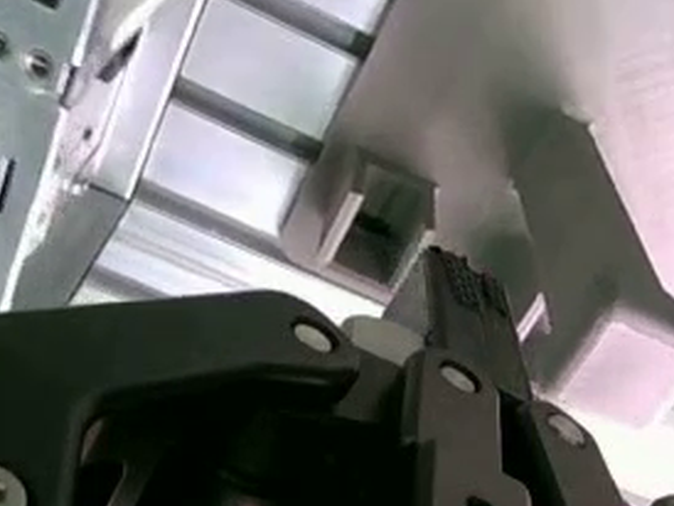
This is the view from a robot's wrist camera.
The spot at 138,450 sits 10.1 cm from the camera.
From the viewpoint of this photo, the spot at 104,396 is 9.1 cm away.
From the lens, the spot at 394,133 is about 33.7 cm away.
Given the spot at 180,323 and the spot at 259,234, the farther one from the lens is the spot at 259,234.
From the lens, the spot at 70,261 is about 29.8 cm away.
Straight-line distance, the spot at 180,323 to the spot at 138,450: 1.5 cm.
In the real scene, the spot at 259,234 and the spot at 394,133 are separated by 6.3 cm, point to point.
